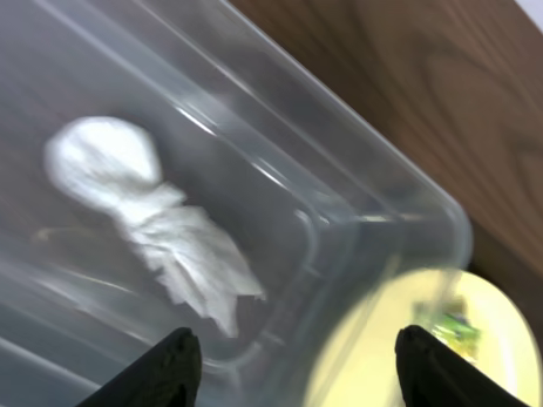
Q1. What distance lies between the white tissue at (100, 154) and the tips of the gripper, in centimetres?
A1. 14.8

